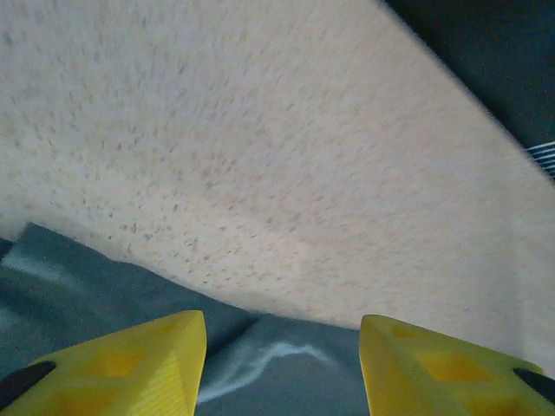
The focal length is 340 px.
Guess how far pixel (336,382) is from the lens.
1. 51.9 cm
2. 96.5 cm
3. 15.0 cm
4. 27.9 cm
4.
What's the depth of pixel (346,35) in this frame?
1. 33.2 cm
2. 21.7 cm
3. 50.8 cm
1.
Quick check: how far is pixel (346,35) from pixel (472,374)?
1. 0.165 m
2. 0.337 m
2.
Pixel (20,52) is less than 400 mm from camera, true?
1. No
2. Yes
2.
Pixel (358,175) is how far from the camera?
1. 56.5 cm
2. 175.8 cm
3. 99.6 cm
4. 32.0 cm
4.
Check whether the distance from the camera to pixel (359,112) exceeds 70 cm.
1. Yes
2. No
2.
